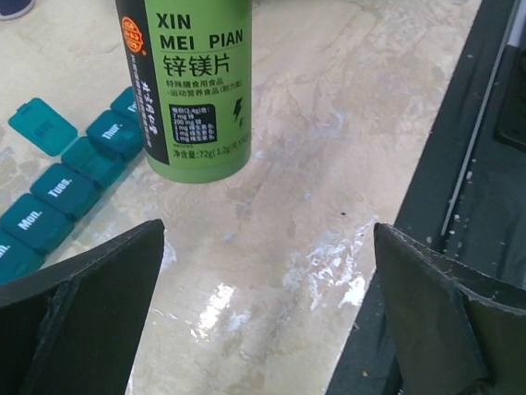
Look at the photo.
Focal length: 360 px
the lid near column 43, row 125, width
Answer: 2.7 centimetres
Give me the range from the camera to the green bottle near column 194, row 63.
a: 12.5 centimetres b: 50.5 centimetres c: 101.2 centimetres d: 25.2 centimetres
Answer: a
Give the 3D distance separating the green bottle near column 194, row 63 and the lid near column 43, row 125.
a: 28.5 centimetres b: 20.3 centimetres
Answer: b
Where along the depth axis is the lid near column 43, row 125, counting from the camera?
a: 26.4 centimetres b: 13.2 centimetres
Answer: a
